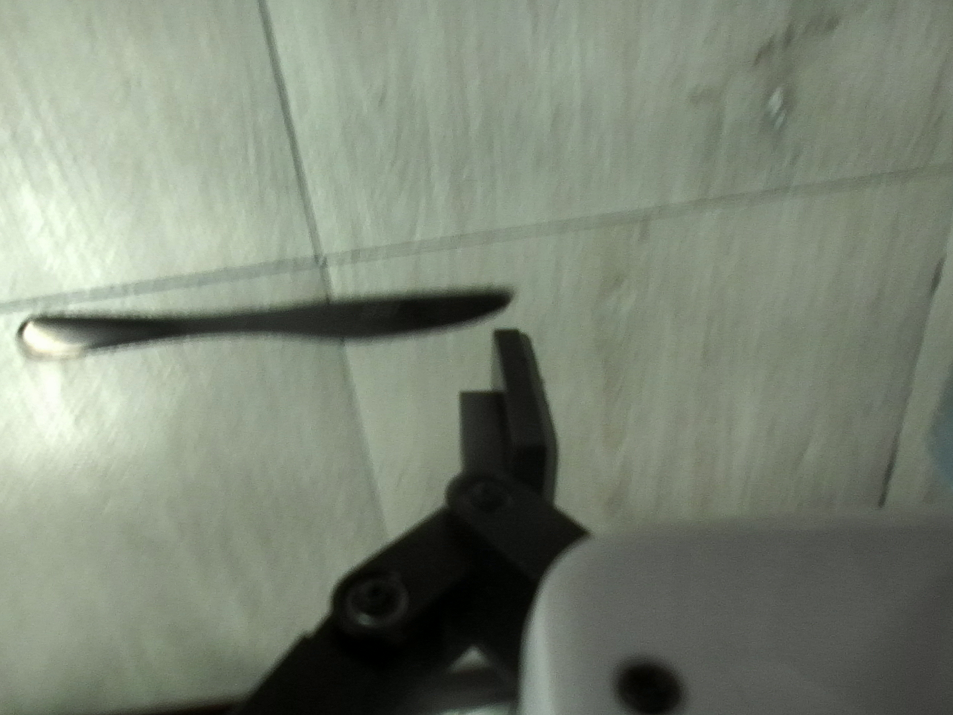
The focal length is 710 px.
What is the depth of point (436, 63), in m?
0.301
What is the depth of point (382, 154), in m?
0.318
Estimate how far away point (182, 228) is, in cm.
33.1
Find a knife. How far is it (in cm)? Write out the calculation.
Location: (386, 318)
Endpoints: (16, 338), (501, 310)
Span in the image = √((501 − 16)² + (338 − 310)²) = 486 px
Physical span ≈ 24.2 cm
Depth = focal length × physical span ÷ span in the image = 710 × 24.2 ÷ 486 = 35.4 cm
